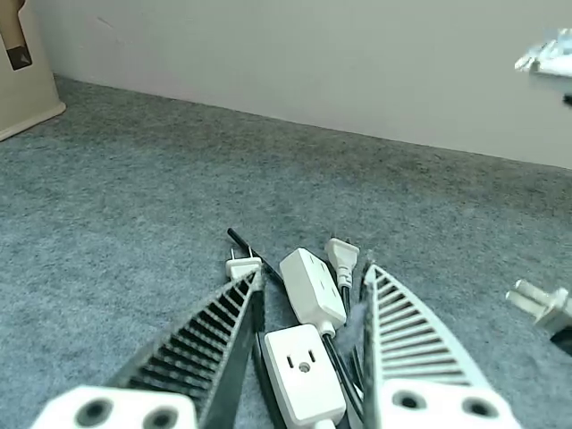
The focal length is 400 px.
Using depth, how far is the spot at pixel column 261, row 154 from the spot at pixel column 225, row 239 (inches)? 4.8 inches
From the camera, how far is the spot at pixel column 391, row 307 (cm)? 10.5 centimetres
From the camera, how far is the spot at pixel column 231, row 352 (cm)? 9.9 centimetres
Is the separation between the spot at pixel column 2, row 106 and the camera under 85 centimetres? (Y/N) Y
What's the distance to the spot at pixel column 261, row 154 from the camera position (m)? 0.378 metres
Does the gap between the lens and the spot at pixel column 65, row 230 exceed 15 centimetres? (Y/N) Y
